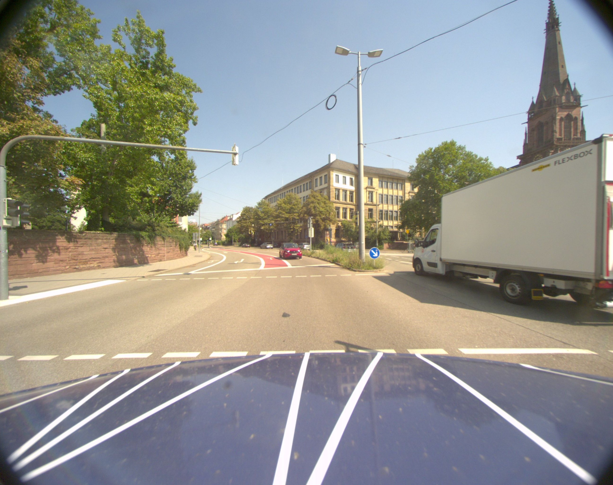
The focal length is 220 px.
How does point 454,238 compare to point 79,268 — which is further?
point 79,268

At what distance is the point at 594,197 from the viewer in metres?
3.65

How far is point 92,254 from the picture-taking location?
42.7 feet

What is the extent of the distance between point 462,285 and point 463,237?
8.52ft

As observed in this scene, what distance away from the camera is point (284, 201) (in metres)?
56.5

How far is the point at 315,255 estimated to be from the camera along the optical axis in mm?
21725

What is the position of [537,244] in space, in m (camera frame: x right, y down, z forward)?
(4.84, 0.00, 4.53)

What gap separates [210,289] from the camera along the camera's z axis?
27.6 ft

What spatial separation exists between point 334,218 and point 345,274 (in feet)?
114

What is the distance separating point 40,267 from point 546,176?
1948cm

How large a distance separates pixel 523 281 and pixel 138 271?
17794 millimetres

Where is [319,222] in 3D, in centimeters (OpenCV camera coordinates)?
(232, -435, 4251)

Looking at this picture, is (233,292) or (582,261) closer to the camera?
(582,261)

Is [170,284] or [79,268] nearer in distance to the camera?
[170,284]

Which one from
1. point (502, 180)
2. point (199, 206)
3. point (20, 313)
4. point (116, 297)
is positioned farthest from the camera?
point (199, 206)

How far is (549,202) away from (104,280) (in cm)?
1669

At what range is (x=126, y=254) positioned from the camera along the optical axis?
49.9ft

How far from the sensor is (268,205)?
71.5 metres

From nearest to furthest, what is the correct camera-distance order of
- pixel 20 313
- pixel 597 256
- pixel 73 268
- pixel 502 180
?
pixel 597 256 → pixel 502 180 → pixel 20 313 → pixel 73 268

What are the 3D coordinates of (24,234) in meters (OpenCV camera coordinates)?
(-13.48, -0.50, 10.25)

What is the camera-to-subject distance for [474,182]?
37312 mm

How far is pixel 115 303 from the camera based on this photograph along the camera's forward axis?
21.9 feet

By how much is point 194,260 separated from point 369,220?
44.9 meters
